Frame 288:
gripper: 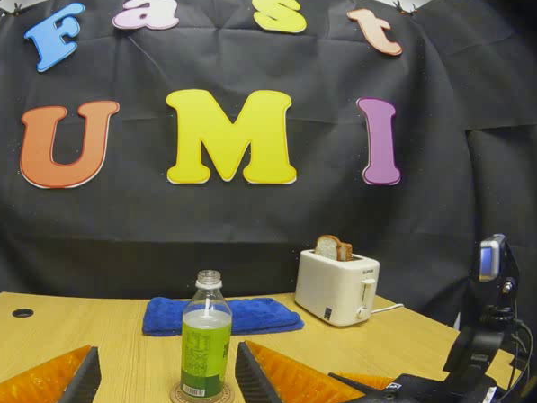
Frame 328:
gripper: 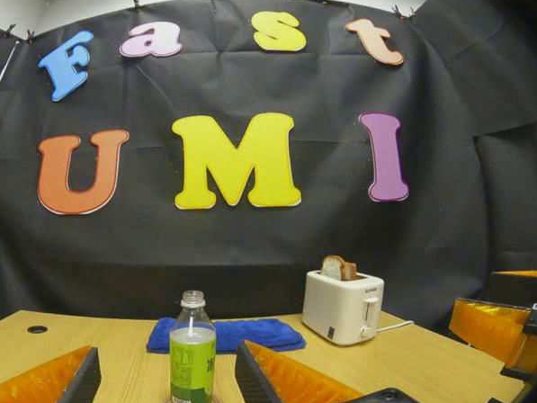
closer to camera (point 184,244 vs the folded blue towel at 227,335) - the folded blue towel at 227,335
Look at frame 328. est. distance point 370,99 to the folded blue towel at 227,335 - 848 millimetres
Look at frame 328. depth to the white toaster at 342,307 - 530 millimetres
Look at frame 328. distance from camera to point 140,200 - 680 millimetres
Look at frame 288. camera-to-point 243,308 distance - 575 millimetres
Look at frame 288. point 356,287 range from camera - 542 millimetres
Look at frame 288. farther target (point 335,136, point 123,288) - point 335,136
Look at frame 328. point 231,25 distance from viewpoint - 843 millimetres
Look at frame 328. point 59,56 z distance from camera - 740 millimetres
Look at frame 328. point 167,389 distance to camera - 325 millimetres
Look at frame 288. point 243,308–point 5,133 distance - 838 millimetres
